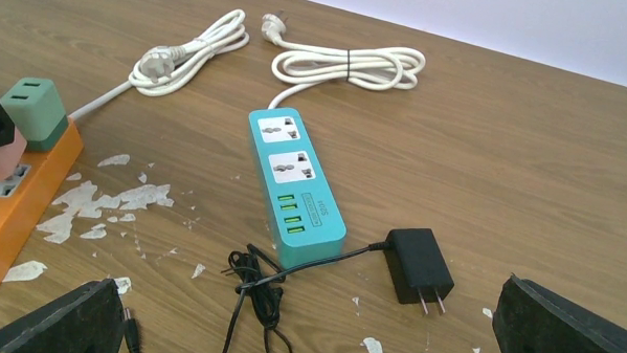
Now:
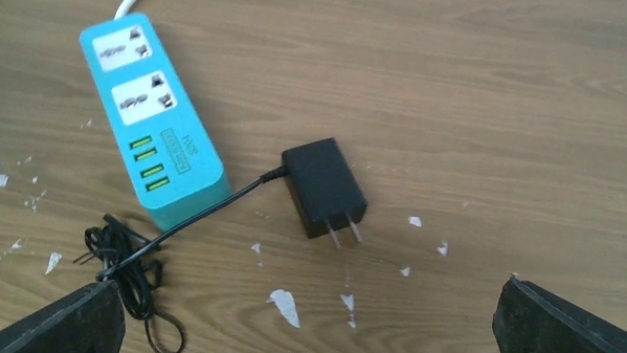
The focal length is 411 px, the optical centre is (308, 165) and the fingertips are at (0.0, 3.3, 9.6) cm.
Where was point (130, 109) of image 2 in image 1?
[280, 172]
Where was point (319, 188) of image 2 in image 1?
[418, 263]
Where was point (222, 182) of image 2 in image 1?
[342, 241]
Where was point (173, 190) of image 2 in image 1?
[306, 236]
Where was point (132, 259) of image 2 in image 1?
[268, 280]
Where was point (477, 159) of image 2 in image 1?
[544, 277]
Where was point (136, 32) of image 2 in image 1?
[289, 121]
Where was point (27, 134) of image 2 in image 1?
[192, 174]
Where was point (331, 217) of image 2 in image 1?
[423, 288]
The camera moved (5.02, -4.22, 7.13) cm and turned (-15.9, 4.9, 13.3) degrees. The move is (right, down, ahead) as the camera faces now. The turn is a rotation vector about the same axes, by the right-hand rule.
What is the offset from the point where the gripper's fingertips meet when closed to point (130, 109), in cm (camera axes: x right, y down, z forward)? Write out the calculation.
Match in image 1: (280, 172)
Lens distortion: small
With the camera's turn undone = (280, 172) rotated by (15.9, -4.9, -13.3) degrees = (232, 67)
Parallax in x = 232 − 130 = 102 px
Pixels from centre = 232 − 308 = -76 px
Depth = (focal length × move right − pixels from centre × move ahead) / parallax = (411 × 5.02 − (-76) × 7.13) / 102 = (2063.22 − (-541.88)) / 102 = 2605.1 / 102 = 25.5 cm
Right of the camera = (x − centre x) × depth / focal length = (130 − 308) × 25.5 / 411 = -11.0 cm
Down from the camera = (y − centre y) × depth / focal length = (109 − 165) × 25.5 / 411 = -3.5 cm
From the fingertips = (right, down, depth) − fingertips = (-11.0, -3.5, 25.5) − (0.0, 3.3, 9.6) = (-11.0, -6.8, 15.9) cm
Between the fingers? no
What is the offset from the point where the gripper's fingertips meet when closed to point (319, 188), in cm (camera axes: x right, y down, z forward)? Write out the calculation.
Match in image 1: (418, 263)
Lens distortion: small
With the camera's turn undone = (418, 263) rotated by (15.9, -4.9, -13.3) degrees = (385, 125)
Parallax in x = 385 − 319 = 66 px
Pixels from centre = 385 − 308 = 77 px
Depth = (focal length × move right − pixels from centre × move ahead) / parallax = (411 × 5.02 − 77 × 7.13) / 66 = (2063.22 − 549.01) / 66 = 1514.21 / 66 = 22.9 cm
Right of the camera = (x − centre x) × depth / focal length = (319 − 308) × 22.9 / 411 = 0.6 cm
Down from the camera = (y − centre y) × depth / focal length = (188 − 165) × 22.9 / 411 = 1.3 cm
From the fingertips = (right, down, depth) − fingertips = (0.6, 1.3, 22.9) − (0.0, 3.3, 9.6) = (0.6, -2.0, 13.3) cm
Between the fingers? no
